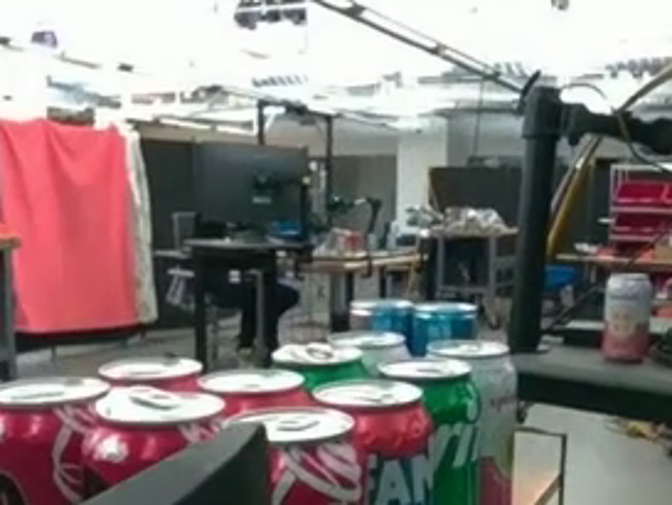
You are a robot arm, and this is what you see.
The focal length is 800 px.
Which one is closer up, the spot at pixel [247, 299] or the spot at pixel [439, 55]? The spot at pixel [247, 299], it seems.
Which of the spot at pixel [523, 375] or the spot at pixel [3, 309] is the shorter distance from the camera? The spot at pixel [523, 375], I think.
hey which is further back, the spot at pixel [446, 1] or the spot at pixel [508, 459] The spot at pixel [446, 1], I'd say.
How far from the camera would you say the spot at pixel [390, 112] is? I'd say 5.62 m.
